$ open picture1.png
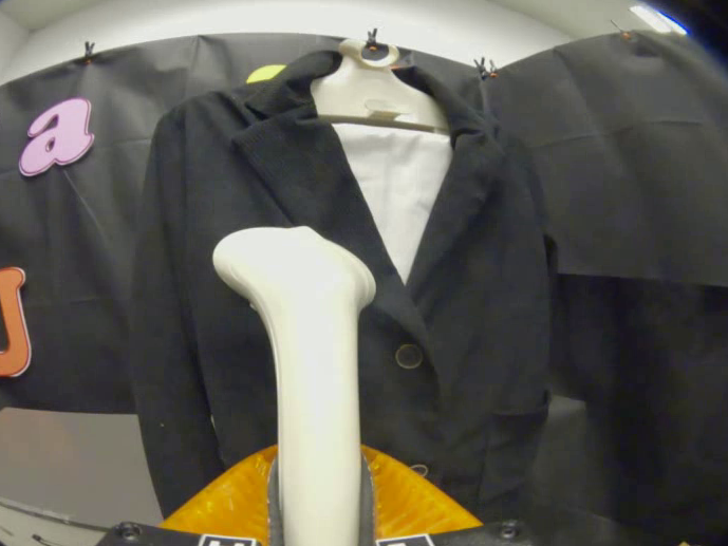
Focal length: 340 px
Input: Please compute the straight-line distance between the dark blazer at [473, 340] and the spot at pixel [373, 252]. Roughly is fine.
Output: Around 13 centimeters.
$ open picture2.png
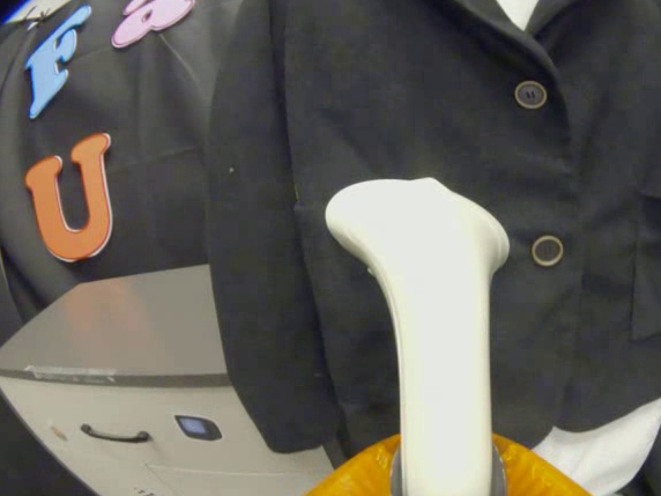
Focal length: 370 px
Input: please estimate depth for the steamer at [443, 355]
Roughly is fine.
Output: Around 11 centimeters.
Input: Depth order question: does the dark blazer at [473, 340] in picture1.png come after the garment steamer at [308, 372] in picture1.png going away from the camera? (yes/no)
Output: Yes.
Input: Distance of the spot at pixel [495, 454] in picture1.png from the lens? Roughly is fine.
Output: Around 29 centimeters.
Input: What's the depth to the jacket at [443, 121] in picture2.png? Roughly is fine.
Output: Around 22 centimeters.
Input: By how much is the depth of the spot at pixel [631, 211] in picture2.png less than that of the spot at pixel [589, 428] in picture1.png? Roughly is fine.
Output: 42 centimeters.
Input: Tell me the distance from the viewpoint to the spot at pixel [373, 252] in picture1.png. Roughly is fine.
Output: Around 25 centimeters.
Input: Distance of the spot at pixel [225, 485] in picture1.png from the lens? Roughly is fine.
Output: Around 9 centimeters.
